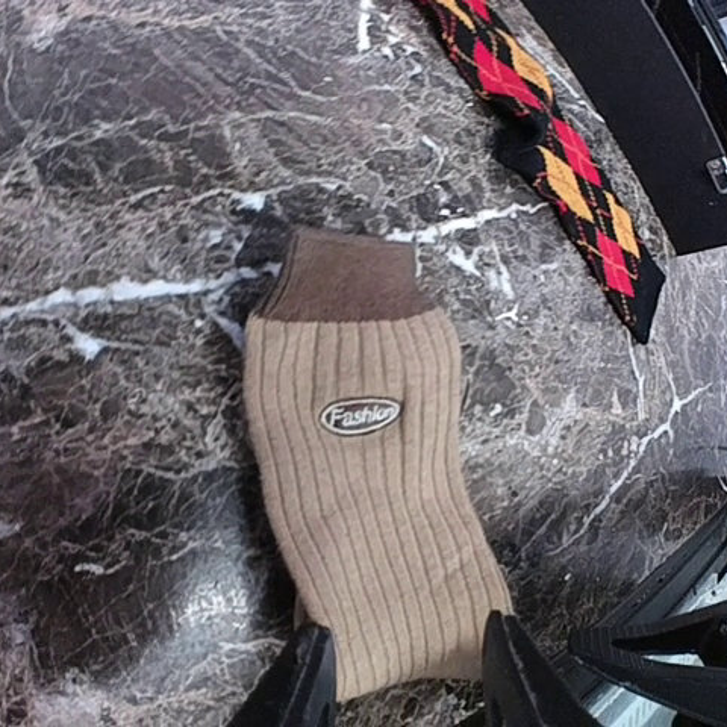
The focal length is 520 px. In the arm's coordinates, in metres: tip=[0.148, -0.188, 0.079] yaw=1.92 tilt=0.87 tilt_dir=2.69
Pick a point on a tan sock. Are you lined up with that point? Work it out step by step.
Tan sock: at (352, 356)
Spot straight below the gripper: (256, 569)
Gap right in the image ≈ 0.023 m
Gap up in the image ≈ 0.065 m
Image right, in the arm's axes = (cos(yaw), sin(yaw)) = (cos(1.92), sin(1.92)) = (-0.342, 0.940)
Image up, in the arm's axes = (-sin(yaw), cos(yaw)) = (-0.940, -0.342)
Move = gap right * image right + gap up * image up = 0.023 * (-0.342, 0.940) + 0.065 * (-0.940, -0.342) = (-0.069, -0.001) m
New position = tip + move = (0.148, -0.188) + (-0.069, -0.001) = (0.079, -0.189) m
Length of the move = sqrt((-0.069)^2 + (-0.001)^2) = 0.069 m
Lined up (within 0.02 m)? 0.069 >= 0.02, so no
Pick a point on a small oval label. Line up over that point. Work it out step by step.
Small oval label: at (352, 417)
Spot straight below the gripper: (256, 569)
Gap right in the image ≈ 0.024 m
Gap up in the image ≈ 0.048 m
Image right, in the arm's axes = (cos(yaw), sin(yaw)) = (cos(1.92), sin(1.92)) = (-0.342, 0.940)
Image up, in the arm's axes = (-sin(yaw), cos(yaw)) = (-0.940, -0.342)
Move = gap right * image right + gap up * image up = 0.024 * (-0.342, 0.940) + 0.048 * (-0.940, -0.342) = (-0.053, 0.006) m
New position = tip + move = (0.148, -0.188) + (-0.053, 0.006) = (0.095, -0.182) m
Length of the move = sqrt((-0.053)^2 + 0.006^2) = 0.053 m
Lined up already (within 0.02 m)? 0.053 >= 0.02, so no
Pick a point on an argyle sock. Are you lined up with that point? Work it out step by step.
Argyle sock: at (539, 144)
Spot straight below the gripper: (256, 569)
Gap right in the image ≈ 0.153 m
Gap up in the image ≈ 0.197 m
Image right, in the arm's axes = (cos(yaw), sin(yaw)) = (cos(1.92), sin(1.92)) = (-0.342, 0.940)
Image up, in the arm's axes = (-sin(yaw), cos(yaw)) = (-0.940, -0.342)
Move = gap right * image right + gap up * image up = 0.153 * (-0.342, 0.940) + 0.197 * (-0.940, -0.342) = (-0.238, 0.076) m
New position = tip + move = (0.148, -0.188) + (-0.238, 0.076) = (-0.090, -0.112) m
Length of the move = sqrt((-0.238)^2 + 0.076^2) = 0.250 m
Lined up (within 0.02 m)? 0.250 >= 0.02, so no
